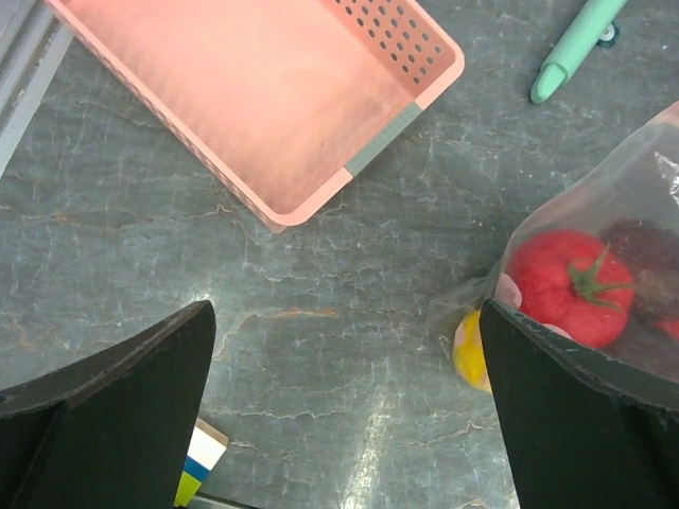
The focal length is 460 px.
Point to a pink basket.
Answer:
(428, 89)

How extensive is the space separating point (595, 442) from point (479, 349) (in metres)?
0.291

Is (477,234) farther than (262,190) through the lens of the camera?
Yes

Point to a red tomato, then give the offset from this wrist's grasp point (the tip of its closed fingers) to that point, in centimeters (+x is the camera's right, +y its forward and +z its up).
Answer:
[566,287], offset (13.5, 12.5, -0.1)

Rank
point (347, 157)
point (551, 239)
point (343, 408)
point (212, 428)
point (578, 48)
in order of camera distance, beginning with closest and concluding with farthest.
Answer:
point (551, 239)
point (212, 428)
point (343, 408)
point (347, 157)
point (578, 48)

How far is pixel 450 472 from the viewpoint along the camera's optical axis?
392mm

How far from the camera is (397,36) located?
0.398 meters

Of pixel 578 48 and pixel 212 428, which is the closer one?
pixel 212 428

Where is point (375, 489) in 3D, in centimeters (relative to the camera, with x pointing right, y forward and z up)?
(3.0, 37.9, -19.6)

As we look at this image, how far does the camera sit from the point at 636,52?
50.1 centimetres

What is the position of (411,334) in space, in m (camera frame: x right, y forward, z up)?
(0.064, 0.405, -0.071)

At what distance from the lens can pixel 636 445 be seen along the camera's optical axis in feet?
0.220

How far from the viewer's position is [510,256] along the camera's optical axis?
0.297 meters

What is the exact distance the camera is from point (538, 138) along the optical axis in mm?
460

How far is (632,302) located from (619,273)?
0.066 ft

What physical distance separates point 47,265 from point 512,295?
0.345 m

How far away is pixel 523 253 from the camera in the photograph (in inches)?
11.47

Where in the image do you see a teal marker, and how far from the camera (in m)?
(575,48), 0.450 m

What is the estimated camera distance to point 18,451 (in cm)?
6.3

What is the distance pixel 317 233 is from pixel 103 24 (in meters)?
0.255

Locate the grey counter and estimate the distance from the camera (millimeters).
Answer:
(161, 244), 380 millimeters
